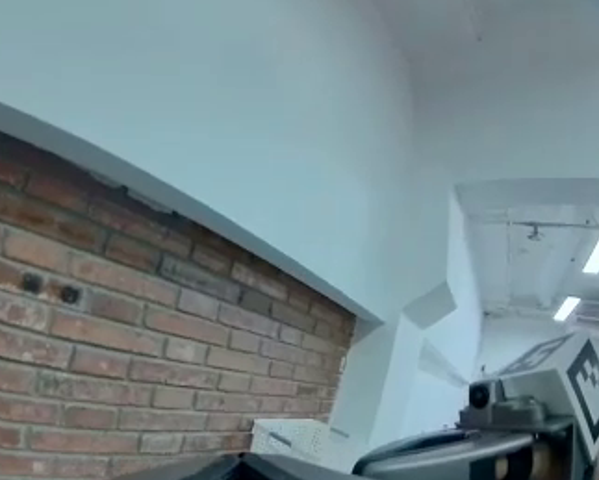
Q1. How much distance separates the camera from point (356, 434)? I need it in cm. A rough figure will do.
A1. 95 centimetres.

Q2. What's the depth to point (386, 241)? I need it in cm. A rough figure will do.
A2. 115 centimetres.

Q3. Work out how far point (67, 410) is from the camera's viewpoint. I need it in cm. A rough figure will do.
A3. 34 centimetres.

Q4. Which one is closer to the lens, point (421, 393) or point (130, 317), in this image?
A4. Point (130, 317).

